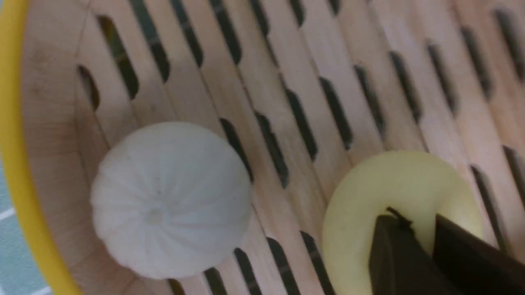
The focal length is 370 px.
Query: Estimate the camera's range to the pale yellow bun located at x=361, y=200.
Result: 11.2 centimetres or so.
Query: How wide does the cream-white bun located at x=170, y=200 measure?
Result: The cream-white bun located at x=170, y=200: about 5.0 centimetres.
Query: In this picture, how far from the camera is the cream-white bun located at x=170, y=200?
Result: Its depth is about 11.0 centimetres.
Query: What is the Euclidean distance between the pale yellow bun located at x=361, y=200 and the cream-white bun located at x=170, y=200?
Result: Roughly 5.7 centimetres in a straight line.
